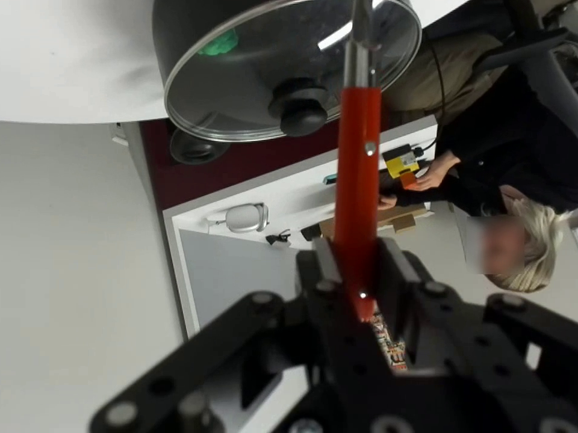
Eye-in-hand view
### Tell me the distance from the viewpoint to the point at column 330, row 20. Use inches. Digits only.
13.6

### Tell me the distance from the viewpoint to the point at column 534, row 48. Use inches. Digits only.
46.5

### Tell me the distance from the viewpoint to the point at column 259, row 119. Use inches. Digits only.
17.8

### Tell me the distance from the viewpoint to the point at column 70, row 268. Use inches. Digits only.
32.8

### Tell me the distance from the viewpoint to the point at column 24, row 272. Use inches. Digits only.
29.0

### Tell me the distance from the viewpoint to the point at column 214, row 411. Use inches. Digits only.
3.5

